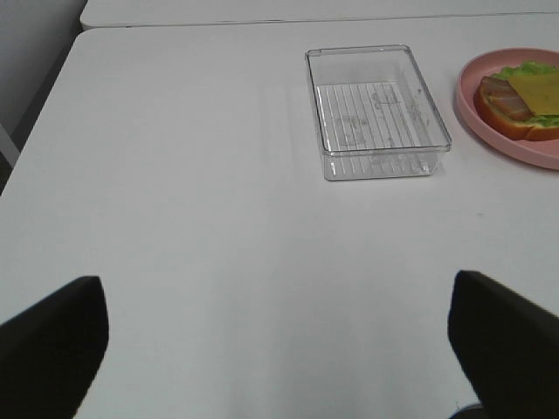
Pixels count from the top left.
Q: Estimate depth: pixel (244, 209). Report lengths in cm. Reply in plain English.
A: The depth of pixel (244, 209) is 45.4 centimeters.
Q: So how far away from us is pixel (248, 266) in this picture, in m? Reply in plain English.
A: From the lens, pixel (248, 266) is about 0.409 meters away.
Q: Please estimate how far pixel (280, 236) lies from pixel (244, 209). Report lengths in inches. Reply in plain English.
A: Taking depth into account, pixel (280, 236) and pixel (244, 209) are 2.1 inches apart.
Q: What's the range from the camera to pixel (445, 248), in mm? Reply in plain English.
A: Seen from the camera, pixel (445, 248) lies at a depth of 420 millimeters.
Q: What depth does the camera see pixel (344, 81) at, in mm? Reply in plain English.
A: The z-distance from the camera to pixel (344, 81) is 590 millimeters.
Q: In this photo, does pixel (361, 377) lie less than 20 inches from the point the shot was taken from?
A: yes
